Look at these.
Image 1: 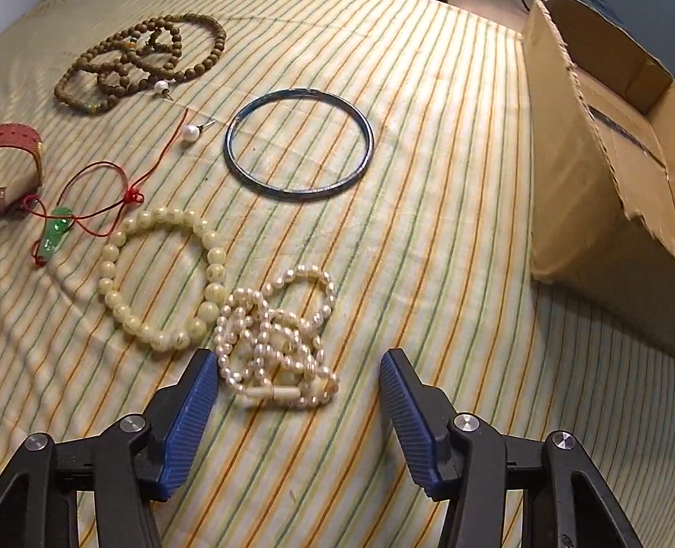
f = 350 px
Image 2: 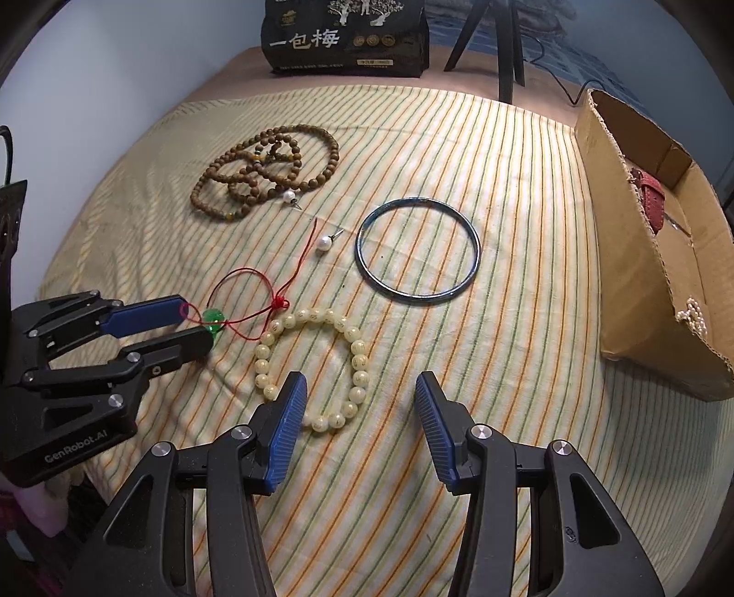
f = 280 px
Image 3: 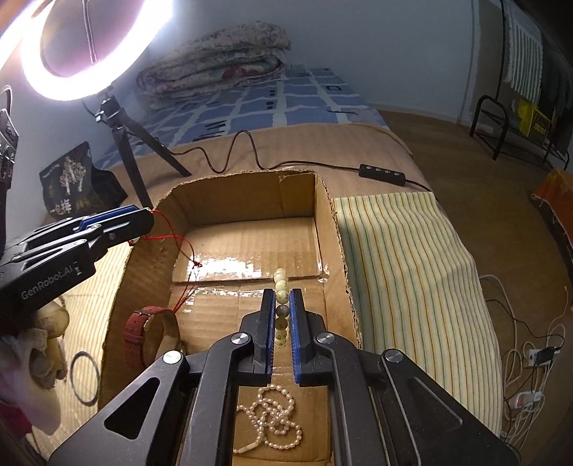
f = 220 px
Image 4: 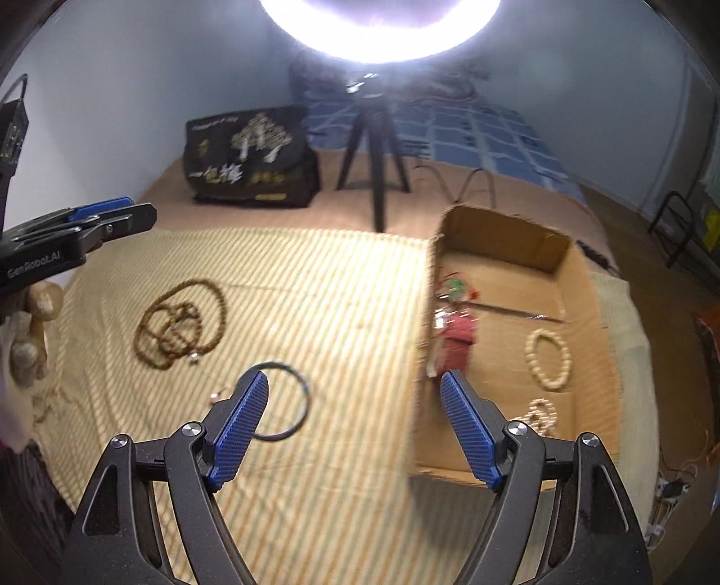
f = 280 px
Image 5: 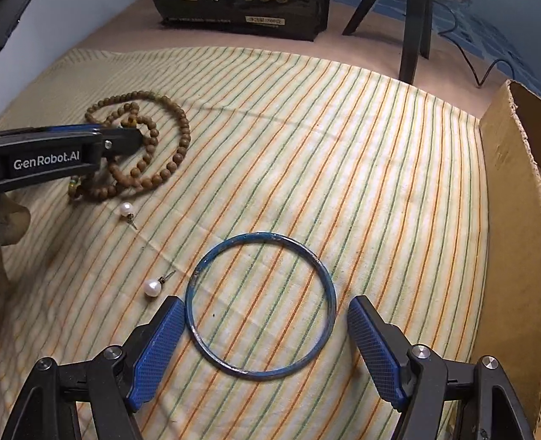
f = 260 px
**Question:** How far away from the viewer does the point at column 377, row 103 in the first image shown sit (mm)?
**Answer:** 169 millimeters

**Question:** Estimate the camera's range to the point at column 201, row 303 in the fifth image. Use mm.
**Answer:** 117 millimeters

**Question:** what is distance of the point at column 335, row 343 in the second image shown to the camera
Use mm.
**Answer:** 138 millimeters

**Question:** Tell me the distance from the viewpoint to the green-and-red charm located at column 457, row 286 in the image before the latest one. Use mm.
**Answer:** 274 millimeters

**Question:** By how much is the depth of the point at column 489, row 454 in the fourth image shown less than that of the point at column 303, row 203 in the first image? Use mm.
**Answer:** 80 millimeters

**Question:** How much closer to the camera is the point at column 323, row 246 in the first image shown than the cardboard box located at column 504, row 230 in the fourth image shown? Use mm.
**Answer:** 137 millimeters

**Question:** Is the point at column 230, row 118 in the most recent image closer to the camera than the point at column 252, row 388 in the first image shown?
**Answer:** No

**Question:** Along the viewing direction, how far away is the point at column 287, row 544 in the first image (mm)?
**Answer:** 96 millimeters

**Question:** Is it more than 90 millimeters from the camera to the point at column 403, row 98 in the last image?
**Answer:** Yes

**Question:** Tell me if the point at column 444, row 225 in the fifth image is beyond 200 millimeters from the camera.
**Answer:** No

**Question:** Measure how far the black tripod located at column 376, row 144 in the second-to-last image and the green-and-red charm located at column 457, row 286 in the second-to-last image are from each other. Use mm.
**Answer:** 193 millimeters

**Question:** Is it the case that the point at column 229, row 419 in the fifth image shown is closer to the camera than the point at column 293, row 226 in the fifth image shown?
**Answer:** Yes

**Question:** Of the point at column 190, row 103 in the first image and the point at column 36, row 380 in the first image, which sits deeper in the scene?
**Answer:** The point at column 190, row 103 in the first image

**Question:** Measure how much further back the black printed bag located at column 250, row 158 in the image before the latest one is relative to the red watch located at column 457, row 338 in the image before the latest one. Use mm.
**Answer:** 169 millimeters

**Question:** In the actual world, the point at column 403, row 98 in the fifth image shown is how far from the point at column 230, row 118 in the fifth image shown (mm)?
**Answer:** 147 millimeters

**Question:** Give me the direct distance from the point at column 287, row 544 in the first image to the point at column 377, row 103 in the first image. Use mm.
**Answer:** 205 millimeters

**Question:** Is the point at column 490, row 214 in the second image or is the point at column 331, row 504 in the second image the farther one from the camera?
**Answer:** The point at column 490, row 214 in the second image

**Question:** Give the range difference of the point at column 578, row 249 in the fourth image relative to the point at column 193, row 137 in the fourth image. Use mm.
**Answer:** -115 millimeters

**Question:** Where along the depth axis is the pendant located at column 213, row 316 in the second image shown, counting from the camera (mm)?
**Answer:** 154 millimeters

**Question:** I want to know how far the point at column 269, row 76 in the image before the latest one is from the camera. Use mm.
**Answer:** 750 millimeters

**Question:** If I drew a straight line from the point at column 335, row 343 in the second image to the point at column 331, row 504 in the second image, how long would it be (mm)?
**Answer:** 80 millimeters

